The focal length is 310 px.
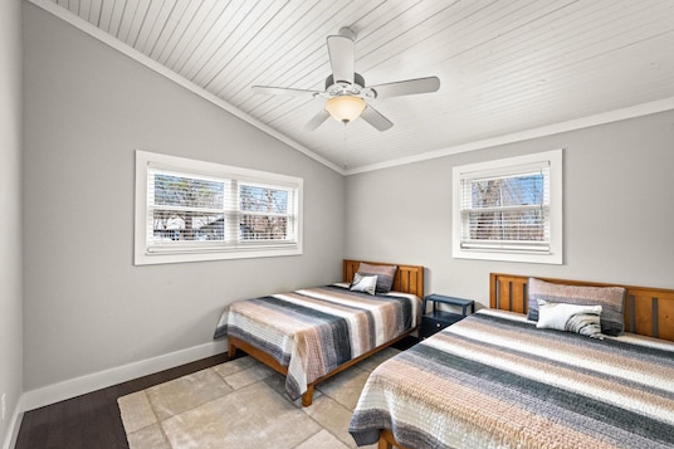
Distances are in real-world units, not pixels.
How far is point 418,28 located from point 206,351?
11.6ft

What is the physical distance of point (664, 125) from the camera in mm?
2457

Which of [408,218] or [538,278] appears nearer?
[538,278]

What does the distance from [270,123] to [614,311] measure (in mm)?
3886

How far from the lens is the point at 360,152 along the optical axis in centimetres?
423

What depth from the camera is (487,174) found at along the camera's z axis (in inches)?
133

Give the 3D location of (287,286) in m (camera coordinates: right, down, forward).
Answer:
(-0.67, 0.85, 4.12)

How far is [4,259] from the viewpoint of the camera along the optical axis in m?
1.82

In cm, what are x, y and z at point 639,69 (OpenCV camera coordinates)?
(212, -108, 218)

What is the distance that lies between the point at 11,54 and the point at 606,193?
4610mm

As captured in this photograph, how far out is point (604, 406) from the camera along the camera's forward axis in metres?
1.42

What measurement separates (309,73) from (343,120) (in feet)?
2.60

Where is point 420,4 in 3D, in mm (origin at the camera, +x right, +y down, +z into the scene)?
(514, -1342, 1941)

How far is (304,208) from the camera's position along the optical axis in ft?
14.2

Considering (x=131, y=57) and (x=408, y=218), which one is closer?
(x=131, y=57)

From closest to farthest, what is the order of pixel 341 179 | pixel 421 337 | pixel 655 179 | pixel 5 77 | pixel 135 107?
pixel 5 77 → pixel 655 179 → pixel 135 107 → pixel 421 337 → pixel 341 179

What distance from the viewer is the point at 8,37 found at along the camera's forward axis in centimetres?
197

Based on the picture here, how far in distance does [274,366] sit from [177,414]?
803 millimetres

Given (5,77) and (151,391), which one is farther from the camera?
(151,391)

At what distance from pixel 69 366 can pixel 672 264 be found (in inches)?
197

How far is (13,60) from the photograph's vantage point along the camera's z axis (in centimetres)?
210

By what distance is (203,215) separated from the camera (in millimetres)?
3391

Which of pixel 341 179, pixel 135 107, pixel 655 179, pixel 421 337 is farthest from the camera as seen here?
pixel 341 179
